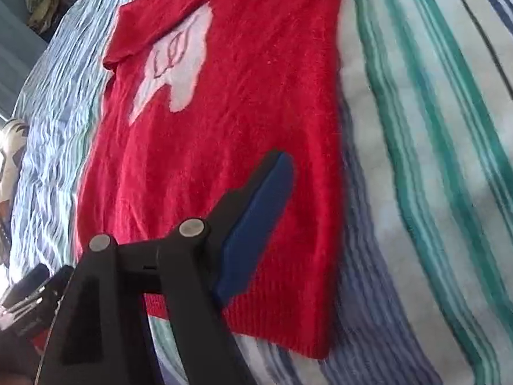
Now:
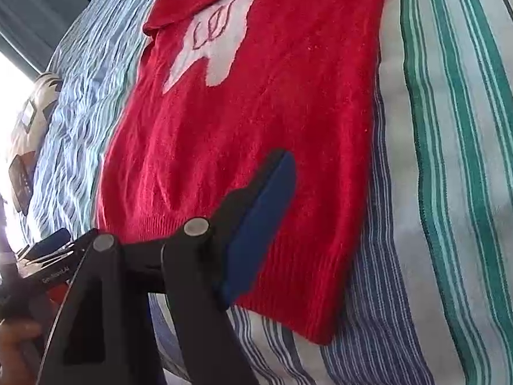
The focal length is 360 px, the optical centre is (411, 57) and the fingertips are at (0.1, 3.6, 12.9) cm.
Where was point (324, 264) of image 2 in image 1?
[309, 276]
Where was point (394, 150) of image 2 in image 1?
[365, 151]
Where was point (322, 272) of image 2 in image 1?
[309, 285]
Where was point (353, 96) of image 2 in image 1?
[318, 102]
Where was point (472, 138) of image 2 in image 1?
[442, 130]
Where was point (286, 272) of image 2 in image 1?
[273, 289]
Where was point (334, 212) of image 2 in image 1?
[312, 221]
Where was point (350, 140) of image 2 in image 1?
[319, 146]
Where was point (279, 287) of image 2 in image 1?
[269, 306]
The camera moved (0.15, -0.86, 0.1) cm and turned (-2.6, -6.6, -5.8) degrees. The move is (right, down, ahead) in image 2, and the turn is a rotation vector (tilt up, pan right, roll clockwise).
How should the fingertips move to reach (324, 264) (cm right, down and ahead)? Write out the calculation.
In image 1: (309, 276)
Lens distortion: noticeable, but triangulation still works here
With the camera's turn undone = (309, 276) rotated by (2.6, 6.6, 5.8) degrees = (335, 240)
Shift in y = 240 - 264 = -24 px
Pixels from centre = 240 - 57 = 183 px
Depth = (focal length × move down - pixels from centre × move ahead) / shift = (360 × (-0.86) - 183 × 0.1) / (-24) = (-309.6 - 18.3) / (-24) = -327.9 / (-24) = 13.7 cm
Right of the camera ≈ -3.9 cm
Down from the camera ≈ 9.2 cm
From the fingertips = (right, down, depth) - fingertips = (-3.9, 9.2, 13.7) - (0.1, 3.6, 12.9) = (-4.0, 5.6, 0.8) cm
Between the fingers? no
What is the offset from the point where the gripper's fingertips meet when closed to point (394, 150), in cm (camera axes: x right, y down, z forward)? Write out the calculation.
In image 1: (365, 151)
Lens distortion: small
With the camera's turn undone = (365, 151) rotated by (2.6, 6.6, 5.8) degrees = (399, 130)
Shift in y = 130 - 150 = -20 px
Pixels from centre = 130 - 57 = 73 px
Depth = (focal length × move down - pixels from centre × move ahead) / shift = (360 × (-0.86) - 73 × 0.1) / (-20) = (-309.6 - 7.3) / (-20) = -316.9 / (-20) = 15.8 cm
Right of the camera = (x - centre x) × depth / focal length = (394 - 411) × 15.8 / 360 = -0.7 cm
Down from the camera = (y - centre y) × depth / focal length = (150 - 57) × 15.8 / 360 = 4.1 cm
From the fingertips = (right, down, depth) - fingertips = (-0.7, 4.1, 15.8) - (0.1, 3.6, 12.9) = (-0.8, 0.5, 2.9) cm
Between the fingers? no
